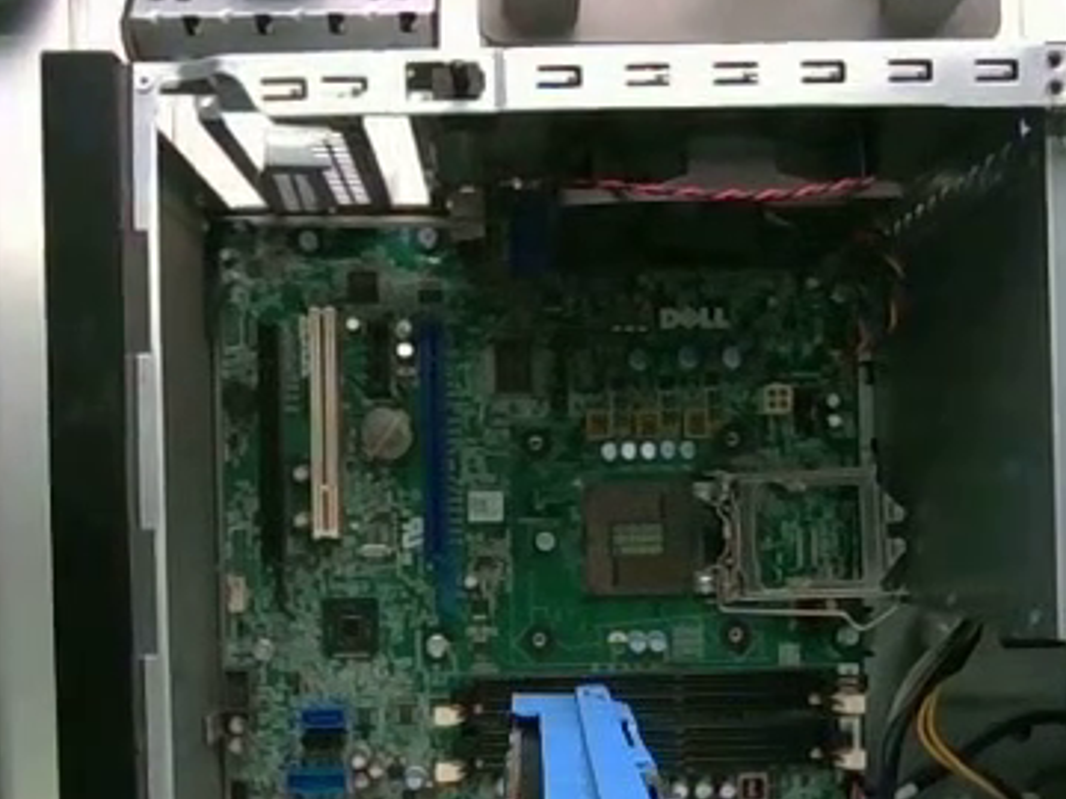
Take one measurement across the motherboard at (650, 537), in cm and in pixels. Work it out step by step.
Physical size ~ 24.7 cm
Edge pixels: (222, 541), (882, 536)
Size in pixels = sqrt((882 - 222)**2 + (541 - 536)**2) = 660 px
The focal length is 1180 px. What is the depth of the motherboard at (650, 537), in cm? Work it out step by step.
Depth = focal length * physical size / size in pixels = 1180 * 24.7 / 660 = 44.2 cm
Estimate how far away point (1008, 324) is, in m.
0.333
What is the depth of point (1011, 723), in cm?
46.0
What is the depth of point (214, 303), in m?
0.442
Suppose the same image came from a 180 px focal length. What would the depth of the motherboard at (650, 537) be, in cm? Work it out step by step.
Depth = focal length * physical size / size in pixels = 180 * 24.7 / 660 = 6.7 cm
